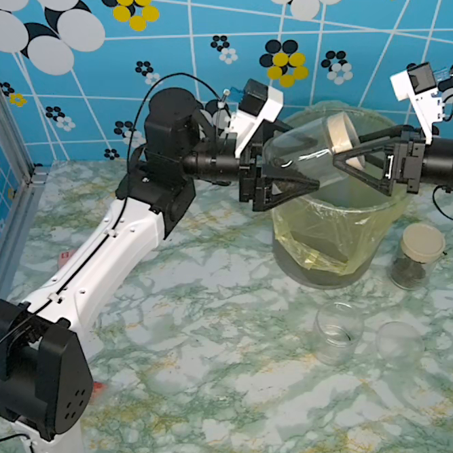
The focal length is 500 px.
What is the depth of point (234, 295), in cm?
101.0
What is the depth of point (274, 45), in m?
1.019
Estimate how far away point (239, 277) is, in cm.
104.3
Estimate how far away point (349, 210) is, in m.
0.786
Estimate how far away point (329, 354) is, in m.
0.919
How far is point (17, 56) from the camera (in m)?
1.026
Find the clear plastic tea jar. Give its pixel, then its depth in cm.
(338, 324), 96.1 cm
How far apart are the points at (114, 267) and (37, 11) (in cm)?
65.7
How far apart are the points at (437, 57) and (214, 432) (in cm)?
85.1
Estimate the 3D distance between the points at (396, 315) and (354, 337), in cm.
10.3
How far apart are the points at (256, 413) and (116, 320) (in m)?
0.321
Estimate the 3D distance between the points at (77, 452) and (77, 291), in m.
0.240
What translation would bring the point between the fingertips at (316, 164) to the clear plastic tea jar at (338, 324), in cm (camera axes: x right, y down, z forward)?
9.2, 27.8, 30.4
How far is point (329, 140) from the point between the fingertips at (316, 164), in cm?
5.8
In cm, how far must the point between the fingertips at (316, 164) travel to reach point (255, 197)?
10.0
